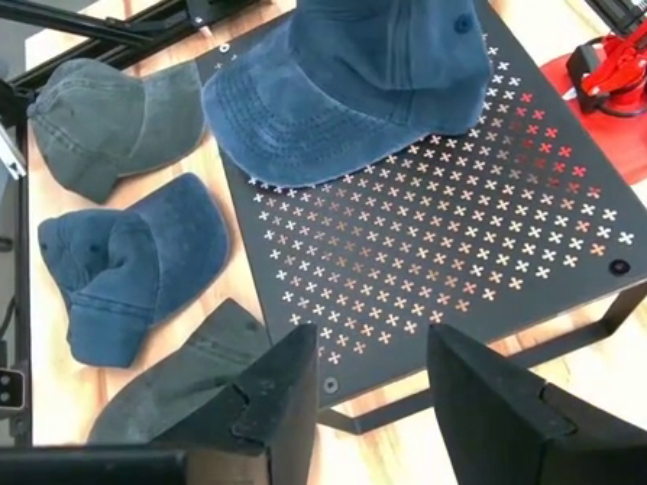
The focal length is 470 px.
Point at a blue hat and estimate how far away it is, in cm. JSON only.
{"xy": [362, 77], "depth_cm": 28.8}
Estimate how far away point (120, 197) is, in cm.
58.6
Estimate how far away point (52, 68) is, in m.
0.72
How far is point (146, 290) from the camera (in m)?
0.48
